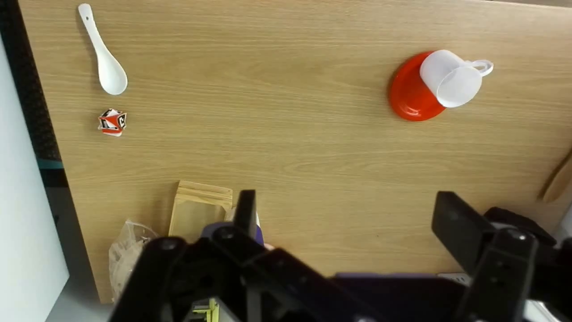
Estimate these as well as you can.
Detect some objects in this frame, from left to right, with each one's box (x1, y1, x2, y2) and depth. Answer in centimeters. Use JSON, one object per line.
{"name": "white spoon", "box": [78, 4, 128, 95], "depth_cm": 56.1}
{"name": "red and white wrapper", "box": [98, 109, 126, 136], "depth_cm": 57.7}
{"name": "clear plastic bag", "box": [109, 220, 158, 301], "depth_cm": 69.9}
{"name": "red saucer", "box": [389, 51, 445, 121], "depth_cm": 64.1}
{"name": "white mug", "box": [420, 50, 493, 108], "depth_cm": 55.2}

